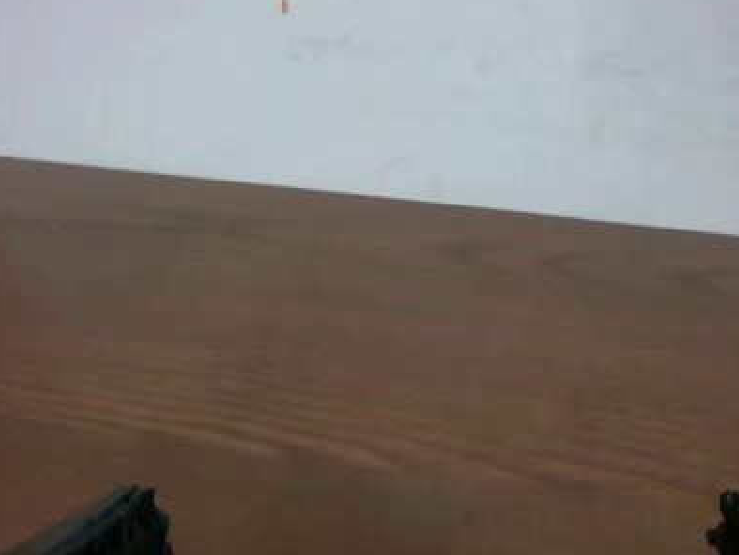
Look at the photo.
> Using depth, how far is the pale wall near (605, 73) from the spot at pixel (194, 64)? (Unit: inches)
14.4 inches
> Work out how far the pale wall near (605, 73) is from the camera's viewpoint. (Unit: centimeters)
52.7 centimeters
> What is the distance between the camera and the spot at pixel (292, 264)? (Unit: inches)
19.7 inches
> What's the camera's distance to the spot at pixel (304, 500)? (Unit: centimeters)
29.9 centimeters
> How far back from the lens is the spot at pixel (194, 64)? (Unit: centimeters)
59.5 centimeters
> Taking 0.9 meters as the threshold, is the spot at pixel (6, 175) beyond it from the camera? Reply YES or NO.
NO
